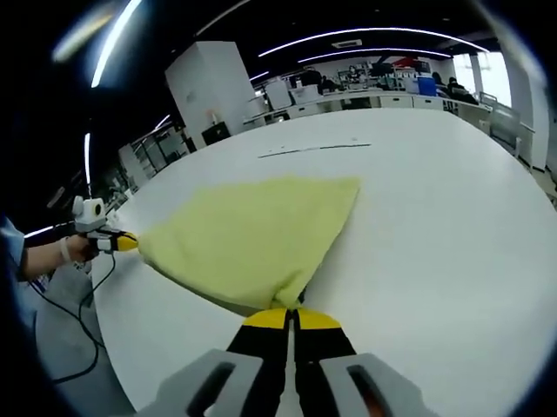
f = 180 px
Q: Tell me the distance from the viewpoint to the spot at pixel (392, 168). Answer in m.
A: That's 0.25 metres.
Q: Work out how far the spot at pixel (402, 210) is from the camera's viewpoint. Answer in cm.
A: I'd say 18 centimetres.
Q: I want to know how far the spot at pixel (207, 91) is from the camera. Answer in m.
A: 2.14 metres, roughly.
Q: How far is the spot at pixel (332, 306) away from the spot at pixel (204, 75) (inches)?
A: Straight line: 128 inches.
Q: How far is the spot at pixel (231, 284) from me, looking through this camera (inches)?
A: The spot at pixel (231, 284) sits about 6 inches away.
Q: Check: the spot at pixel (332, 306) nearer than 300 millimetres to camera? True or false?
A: true
